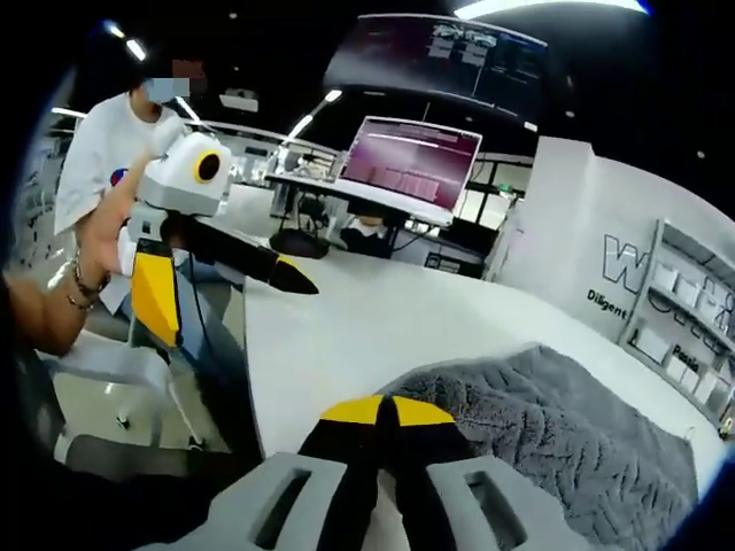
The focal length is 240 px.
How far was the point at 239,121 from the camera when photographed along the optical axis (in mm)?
4135

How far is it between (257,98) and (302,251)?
517.8 centimetres

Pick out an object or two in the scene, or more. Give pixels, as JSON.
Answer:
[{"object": "towel", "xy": [551, 419]}]

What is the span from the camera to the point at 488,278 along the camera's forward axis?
2511mm

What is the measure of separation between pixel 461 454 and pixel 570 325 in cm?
82.9

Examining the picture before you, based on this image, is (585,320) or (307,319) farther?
(585,320)

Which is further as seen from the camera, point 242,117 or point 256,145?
point 256,145

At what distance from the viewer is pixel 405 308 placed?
30.7 centimetres

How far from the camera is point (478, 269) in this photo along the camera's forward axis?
2.652 m

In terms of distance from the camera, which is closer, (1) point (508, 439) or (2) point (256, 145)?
(1) point (508, 439)

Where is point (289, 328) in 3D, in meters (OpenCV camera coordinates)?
(-0.071, 0.033, 0.180)

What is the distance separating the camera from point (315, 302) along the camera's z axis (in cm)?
23.9

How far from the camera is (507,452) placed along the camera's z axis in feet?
0.324

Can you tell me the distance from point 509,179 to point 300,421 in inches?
164.50

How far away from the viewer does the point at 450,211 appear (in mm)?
524

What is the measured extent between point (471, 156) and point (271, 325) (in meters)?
0.558

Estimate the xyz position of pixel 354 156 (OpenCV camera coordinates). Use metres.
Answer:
(-0.077, -0.376, 0.625)

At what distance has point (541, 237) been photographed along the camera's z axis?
2225mm
